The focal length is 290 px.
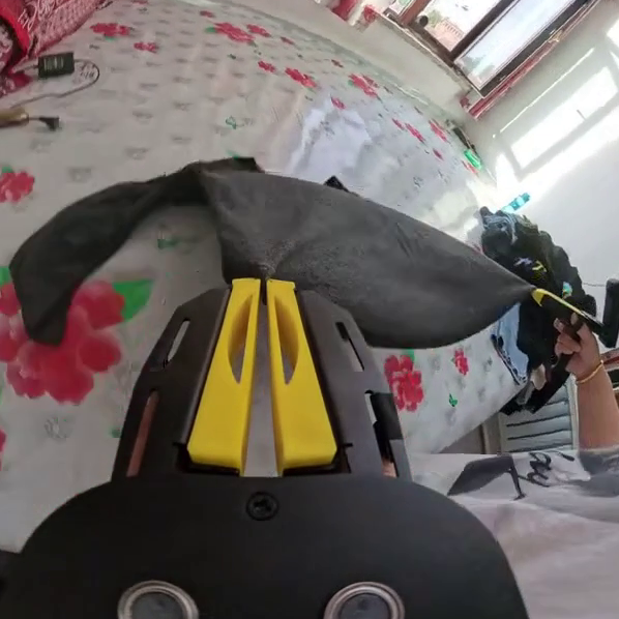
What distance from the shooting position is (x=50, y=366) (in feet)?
0.957

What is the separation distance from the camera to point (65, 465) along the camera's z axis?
26.3cm

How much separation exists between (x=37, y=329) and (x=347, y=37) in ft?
7.106

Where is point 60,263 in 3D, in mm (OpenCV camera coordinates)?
(-368, -61, 325)

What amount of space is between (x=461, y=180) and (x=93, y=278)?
190.2 cm

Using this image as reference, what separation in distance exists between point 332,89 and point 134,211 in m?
1.172

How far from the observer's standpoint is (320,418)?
0.073 meters

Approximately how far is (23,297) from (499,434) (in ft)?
9.469

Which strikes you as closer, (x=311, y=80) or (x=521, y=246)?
(x=311, y=80)

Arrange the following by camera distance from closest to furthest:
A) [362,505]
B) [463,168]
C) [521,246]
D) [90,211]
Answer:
1. [362,505]
2. [90,211]
3. [521,246]
4. [463,168]

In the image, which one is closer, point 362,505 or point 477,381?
point 362,505

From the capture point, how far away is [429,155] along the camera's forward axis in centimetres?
140.9

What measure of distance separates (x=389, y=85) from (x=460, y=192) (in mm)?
1010

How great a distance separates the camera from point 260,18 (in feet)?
3.686

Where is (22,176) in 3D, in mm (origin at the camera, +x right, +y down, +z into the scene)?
(-515, -230, 316)

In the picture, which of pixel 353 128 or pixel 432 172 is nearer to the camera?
pixel 353 128

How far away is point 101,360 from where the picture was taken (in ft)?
1.112

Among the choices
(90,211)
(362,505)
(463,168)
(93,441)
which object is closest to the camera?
(362,505)

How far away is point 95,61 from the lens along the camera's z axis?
473 mm

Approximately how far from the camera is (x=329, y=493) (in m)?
0.054

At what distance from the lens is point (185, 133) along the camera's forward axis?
0.561 meters

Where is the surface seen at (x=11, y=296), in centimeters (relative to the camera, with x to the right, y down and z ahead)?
(-42.9, -0.5, 27.7)

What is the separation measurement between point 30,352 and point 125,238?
0.790ft
